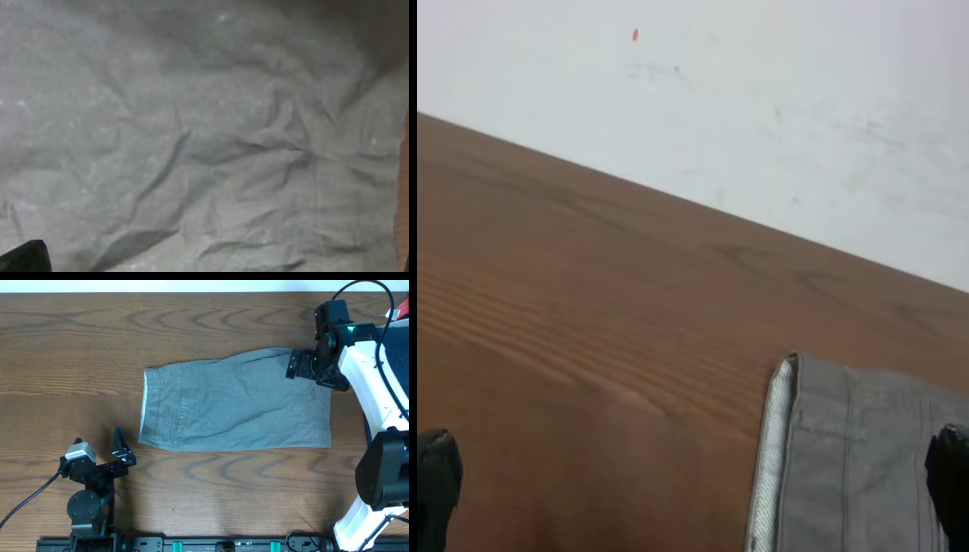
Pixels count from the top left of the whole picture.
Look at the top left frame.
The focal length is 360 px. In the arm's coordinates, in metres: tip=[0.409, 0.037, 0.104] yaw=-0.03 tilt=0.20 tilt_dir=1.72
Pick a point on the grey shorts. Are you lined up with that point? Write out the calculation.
Grey shorts: at (184, 137)
Going straight down, the gripper lands at: (233, 149)
Error right in the picture ≈ -0.028 m
Error up in the picture ≈ 0.006 m
Picture right, in the arm's axes = (cos(yaw), sin(yaw)) = (cos(-0.03), sin(-0.03)) = (1.000, -0.030)
Picture up, in the arm's axes = (-sin(yaw), cos(yaw)) = (0.030, 1.000)
Move = error right * picture right + error up * picture up = -0.028 * (1.000, -0.030) + 0.006 * (0.030, 1.000) = (-0.028, 0.007) m
Goal = tip + move = (0.409, 0.037) + (-0.028, 0.007) = (0.381, 0.044) m
Length of the move = sqrt((-0.028)^2 + 0.007^2) = 0.029 m
Lined up (within 0.02 m)? 0.029 >= 0.02, so no
